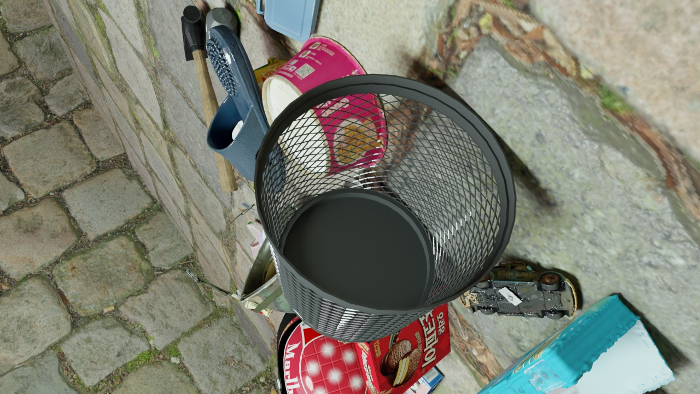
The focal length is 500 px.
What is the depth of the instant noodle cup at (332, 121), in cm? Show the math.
Endpoints: (312, 37), (369, 167)
Real span ≈ 17.7 cm
Span in pixels = √((369 - 312)² + (167 - 37)²) = 142 px
Distance from the camera = focal length × real span / span in pixels = 500 × 17.7 / 142 = 62.3 cm
